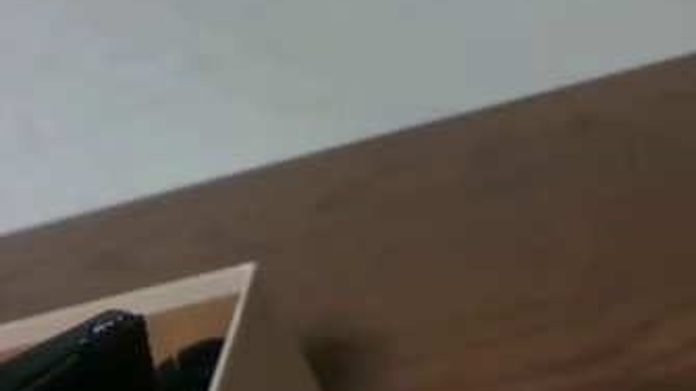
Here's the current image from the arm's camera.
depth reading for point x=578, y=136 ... 0.513 metres
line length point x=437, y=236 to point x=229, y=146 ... 0.268 metres
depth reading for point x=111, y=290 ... 0.558 metres
